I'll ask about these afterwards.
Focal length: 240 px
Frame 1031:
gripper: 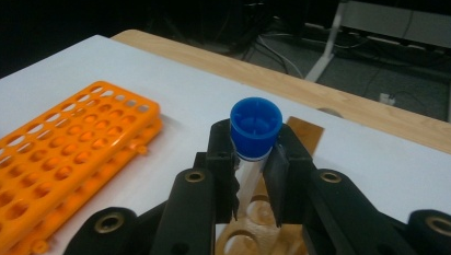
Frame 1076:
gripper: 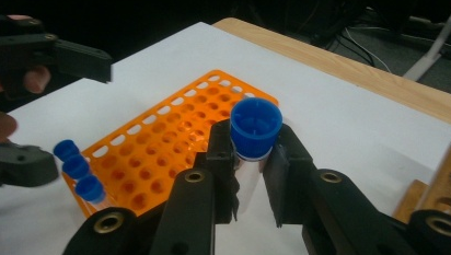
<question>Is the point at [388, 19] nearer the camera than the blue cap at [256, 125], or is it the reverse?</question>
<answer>The blue cap at [256, 125].</answer>
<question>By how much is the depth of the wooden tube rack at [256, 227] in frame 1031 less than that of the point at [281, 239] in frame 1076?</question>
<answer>0.07 metres.</answer>
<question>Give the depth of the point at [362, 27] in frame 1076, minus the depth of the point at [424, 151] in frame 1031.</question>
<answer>1.41 metres.</answer>
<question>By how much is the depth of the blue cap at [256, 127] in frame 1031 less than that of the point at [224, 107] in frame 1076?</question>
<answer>0.23 metres.</answer>
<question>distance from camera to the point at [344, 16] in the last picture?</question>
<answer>About 1.64 metres.</answer>
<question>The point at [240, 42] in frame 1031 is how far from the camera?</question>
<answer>About 1.65 metres.</answer>
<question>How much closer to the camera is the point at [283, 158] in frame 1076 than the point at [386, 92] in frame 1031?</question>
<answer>1.33 metres.</answer>
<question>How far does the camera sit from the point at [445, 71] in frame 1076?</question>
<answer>About 1.33 metres.</answer>
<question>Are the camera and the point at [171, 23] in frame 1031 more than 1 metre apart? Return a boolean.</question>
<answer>True</answer>
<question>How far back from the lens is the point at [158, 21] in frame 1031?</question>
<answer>About 1.52 metres.</answer>
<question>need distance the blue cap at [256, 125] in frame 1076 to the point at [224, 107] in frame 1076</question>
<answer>About 0.23 metres.</answer>
